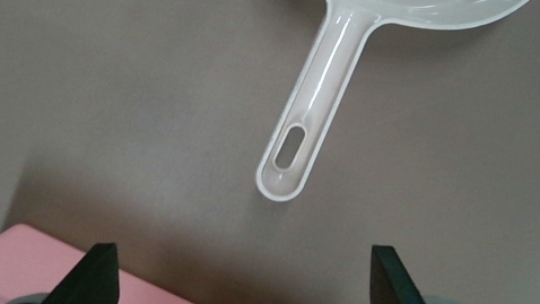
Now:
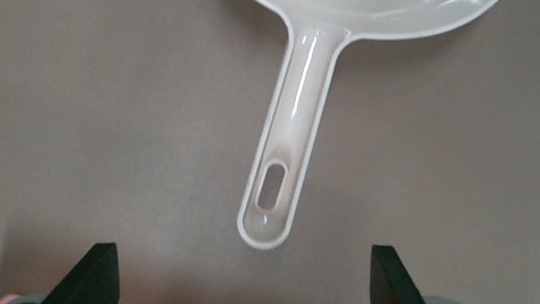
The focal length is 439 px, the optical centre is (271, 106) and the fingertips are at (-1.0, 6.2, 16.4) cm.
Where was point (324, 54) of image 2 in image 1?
[355, 34]
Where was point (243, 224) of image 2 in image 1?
[261, 176]
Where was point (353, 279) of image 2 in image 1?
[344, 253]
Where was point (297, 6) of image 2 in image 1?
out of view
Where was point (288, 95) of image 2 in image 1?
[317, 66]
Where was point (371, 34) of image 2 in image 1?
[401, 21]
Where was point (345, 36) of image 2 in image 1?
[376, 20]
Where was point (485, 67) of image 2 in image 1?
[498, 70]
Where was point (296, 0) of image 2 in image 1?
out of view
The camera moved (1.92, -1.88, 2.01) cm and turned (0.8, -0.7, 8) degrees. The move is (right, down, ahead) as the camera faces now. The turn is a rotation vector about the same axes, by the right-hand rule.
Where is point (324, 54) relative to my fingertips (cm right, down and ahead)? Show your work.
Same point in image 1: (355, 34)
Lens distortion: small
Without the rotation = (355, 34) rotated by (-0.8, 0.7, -8) degrees = (350, 29)
Parallax in x = 350 - 324 = 26 px
Pixels from centre = 350 - 271 = 79 px
Depth = (focal length * move right - pixels from centre * move ahead) / parallax = (439 * 1.92 - 79 * 2.01) / 26 = (842.88 - 158.79) / 26 = 684.09 / 26 = 26.3 cm
Right of the camera = (x - centre x) * depth / focal length = (324 - 271) * 26.3 / 439 = 3.2 cm
Down from the camera = (y - centre y) * depth / focal length = (54 - 106) * 26.3 / 439 = -3.1 cm
Offset = (right, down, depth) - fingertips = (3.2, -3.1, 26.3) - (-1.0, 6.2, 16.4) = (4.2, -9.3, 9.9) cm
Would the fingertips close on that exact spot? no
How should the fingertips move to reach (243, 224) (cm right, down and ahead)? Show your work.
Same point in image 1: (261, 176)
Lens distortion: small
Without the rotation = (261, 176) rotated by (-0.8, 0.7, -8) degrees = (277, 183)
Parallax in y = 183 - 224 = -41 px
Pixels from centre = 183 - 106 = 77 px
Depth = (focal length * move down - pixels from centre * move ahead) / parallax = (439 * (-1.88) - 77 * 2.01) / (-41) = (-825.32 - 154.77) / (-41) = -980.09 / (-41) = 23.9 cm
Right of the camera = (x - centre x) * depth / focal length = (243 - 271) * 23.9 / 439 = -1.5 cm
Down from the camera = (y - centre y) * depth / focal length = (224 - 106) * 23.9 / 439 = 6.4 cm
Offset = (right, down, depth) - fingertips = (-1.5, 6.4, 23.9) - (-1.0, 6.2, 16.4) = (-0.5, 0.2, 7.5) cm
Would the fingertips close on that exact spot? no
